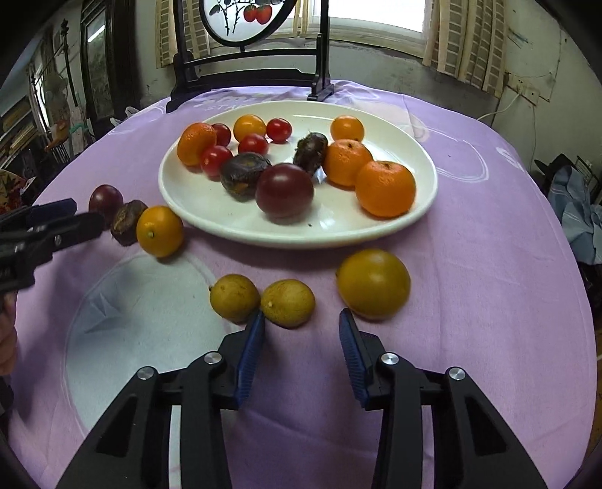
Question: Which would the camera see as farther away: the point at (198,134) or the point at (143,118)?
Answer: point at (143,118)

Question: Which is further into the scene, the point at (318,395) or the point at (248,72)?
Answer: point at (248,72)

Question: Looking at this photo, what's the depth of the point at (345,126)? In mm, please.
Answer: 212

